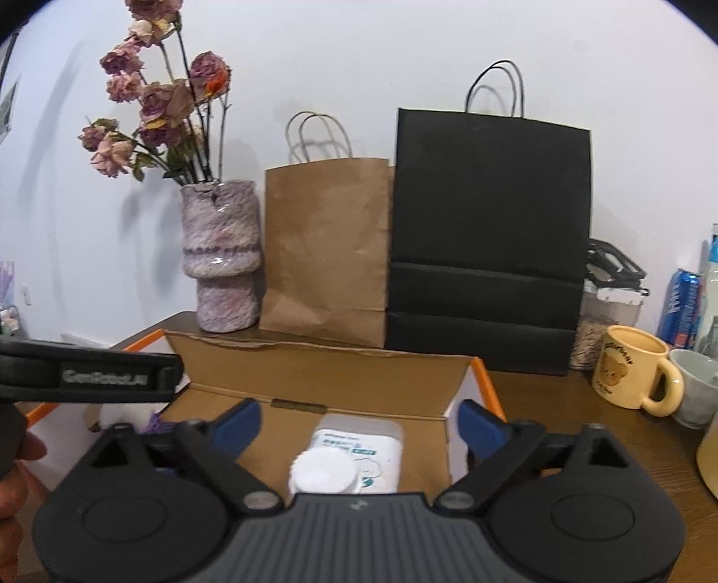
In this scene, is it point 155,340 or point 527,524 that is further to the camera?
point 155,340

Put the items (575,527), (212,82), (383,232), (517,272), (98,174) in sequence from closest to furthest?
(575,527)
(212,82)
(517,272)
(383,232)
(98,174)

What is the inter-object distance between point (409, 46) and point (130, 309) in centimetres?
86.7

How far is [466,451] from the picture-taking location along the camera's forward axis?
0.231 metres

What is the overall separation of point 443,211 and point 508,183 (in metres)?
0.092

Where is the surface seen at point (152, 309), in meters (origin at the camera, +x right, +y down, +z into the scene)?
(-0.511, -0.036, 0.704)

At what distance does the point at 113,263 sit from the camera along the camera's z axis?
2.295ft

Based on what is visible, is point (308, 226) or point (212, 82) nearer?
point (212, 82)

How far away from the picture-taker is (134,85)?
365 millimetres

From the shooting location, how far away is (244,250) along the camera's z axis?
49.5 cm

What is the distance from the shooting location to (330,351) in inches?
12.20

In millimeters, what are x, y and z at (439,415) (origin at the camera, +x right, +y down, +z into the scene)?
(78, 90, 314)

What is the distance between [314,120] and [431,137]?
0.760 ft

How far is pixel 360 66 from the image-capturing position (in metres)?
0.430

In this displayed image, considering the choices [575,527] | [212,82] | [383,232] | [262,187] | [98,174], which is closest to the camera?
[575,527]

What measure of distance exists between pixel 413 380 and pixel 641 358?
0.282 m

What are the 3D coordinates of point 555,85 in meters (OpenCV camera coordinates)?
(0.314, -0.386, 0.365)

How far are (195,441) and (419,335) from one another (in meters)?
0.380

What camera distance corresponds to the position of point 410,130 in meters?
0.365

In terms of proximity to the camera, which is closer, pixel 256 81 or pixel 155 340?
pixel 155 340

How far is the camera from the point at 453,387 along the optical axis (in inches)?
11.87

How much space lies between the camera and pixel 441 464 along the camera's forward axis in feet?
0.842

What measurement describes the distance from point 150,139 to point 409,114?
359 millimetres
